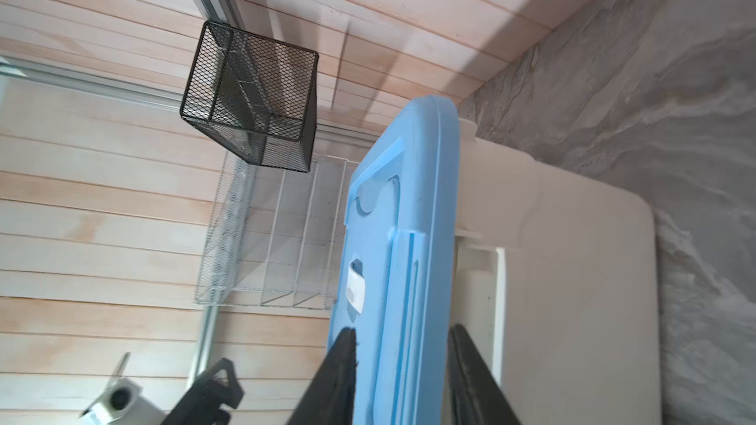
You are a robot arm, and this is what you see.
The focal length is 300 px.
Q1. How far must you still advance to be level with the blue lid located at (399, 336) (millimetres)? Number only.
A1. 28

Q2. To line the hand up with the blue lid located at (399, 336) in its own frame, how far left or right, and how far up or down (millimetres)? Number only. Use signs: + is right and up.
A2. (1, -36)

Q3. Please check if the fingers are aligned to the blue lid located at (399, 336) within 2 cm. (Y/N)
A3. N.

